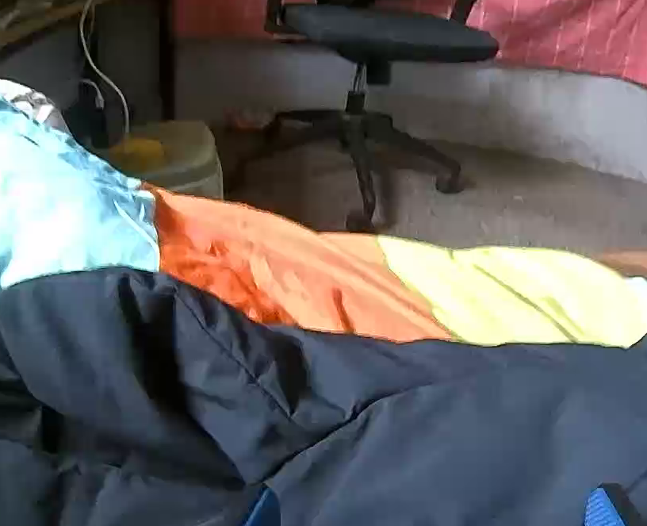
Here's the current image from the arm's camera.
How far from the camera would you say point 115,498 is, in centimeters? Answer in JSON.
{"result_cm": 13}
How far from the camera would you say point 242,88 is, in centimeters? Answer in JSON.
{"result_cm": 156}
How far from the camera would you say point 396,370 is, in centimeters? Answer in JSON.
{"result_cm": 17}
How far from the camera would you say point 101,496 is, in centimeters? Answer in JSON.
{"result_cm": 13}
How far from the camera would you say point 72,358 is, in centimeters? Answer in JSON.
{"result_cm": 15}
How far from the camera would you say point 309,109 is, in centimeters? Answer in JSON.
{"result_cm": 145}
